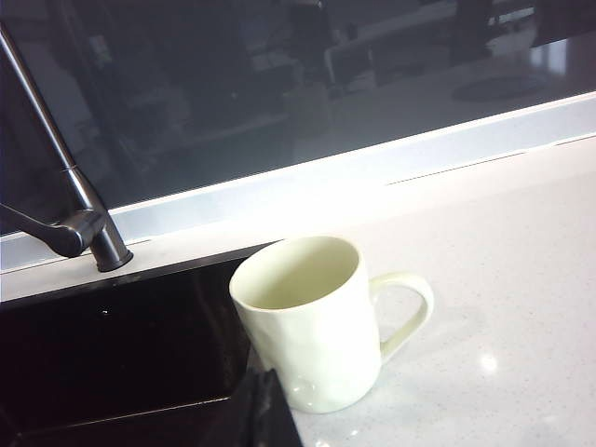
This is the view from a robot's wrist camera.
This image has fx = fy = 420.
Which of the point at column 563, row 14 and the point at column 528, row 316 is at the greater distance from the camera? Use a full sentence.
Of the point at column 563, row 14 and the point at column 528, row 316, the more remote from the camera is the point at column 563, row 14.
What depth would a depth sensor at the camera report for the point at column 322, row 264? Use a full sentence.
The distance between the lens and the point at column 322, row 264 is 30.1cm.
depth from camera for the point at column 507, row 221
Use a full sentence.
From the lens, the point at column 507, row 221 is about 43.6cm away.
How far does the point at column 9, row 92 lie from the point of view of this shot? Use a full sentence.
The depth of the point at column 9, row 92 is 55.3cm.
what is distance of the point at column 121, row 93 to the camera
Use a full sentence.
From the look of it, the point at column 121, row 93 is 56.1cm from the camera.
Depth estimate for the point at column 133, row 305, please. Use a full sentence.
The distance from the camera to the point at column 133, row 305 is 48.9cm.
